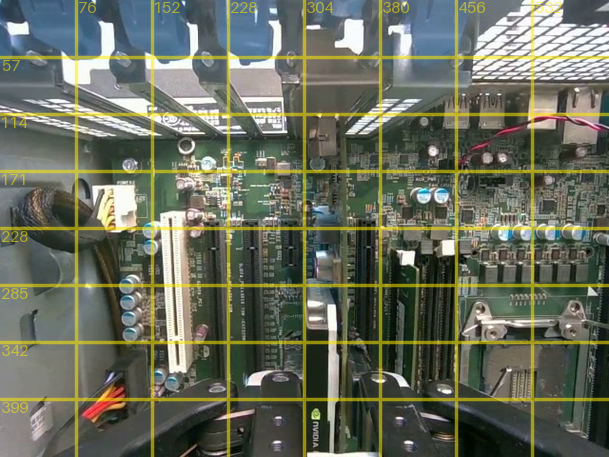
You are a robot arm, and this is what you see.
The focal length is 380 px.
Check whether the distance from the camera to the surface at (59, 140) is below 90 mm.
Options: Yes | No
No
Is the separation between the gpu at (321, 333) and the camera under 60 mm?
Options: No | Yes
No
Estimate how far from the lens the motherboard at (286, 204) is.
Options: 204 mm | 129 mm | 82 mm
204 mm
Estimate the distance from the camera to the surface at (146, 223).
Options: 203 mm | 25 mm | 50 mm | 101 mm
203 mm
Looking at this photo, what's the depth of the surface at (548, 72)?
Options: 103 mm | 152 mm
152 mm
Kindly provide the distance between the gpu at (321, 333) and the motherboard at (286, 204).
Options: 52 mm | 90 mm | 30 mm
90 mm
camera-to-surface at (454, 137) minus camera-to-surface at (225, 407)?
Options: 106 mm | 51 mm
106 mm
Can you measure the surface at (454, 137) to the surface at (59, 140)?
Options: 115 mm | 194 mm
194 mm
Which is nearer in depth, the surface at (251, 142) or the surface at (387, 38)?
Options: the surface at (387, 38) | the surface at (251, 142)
the surface at (387, 38)
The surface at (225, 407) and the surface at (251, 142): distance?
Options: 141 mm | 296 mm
141 mm
